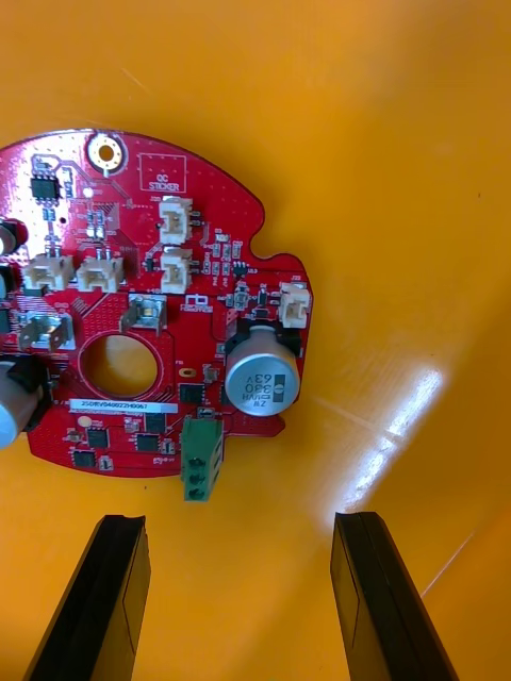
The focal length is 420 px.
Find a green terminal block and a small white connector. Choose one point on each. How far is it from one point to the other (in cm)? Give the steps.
Green terminal block: at (201, 445), depth ≈ 10.4 cm
Small white connector: at (89, 275), depth ≈ 8.8 cm
Offset across the image ≈ 4.6 cm
Depth offset = 10.4 - 8.8 = 1.6 cm
Straight-line distance = √(offset across the image² + depth offset²) = √(4.6² + 1.6²) = 4.9 cm
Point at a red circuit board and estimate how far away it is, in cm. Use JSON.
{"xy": [89, 211], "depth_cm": 8.8}
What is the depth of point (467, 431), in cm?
12.2
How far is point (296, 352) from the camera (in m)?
0.095
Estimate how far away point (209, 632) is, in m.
0.143
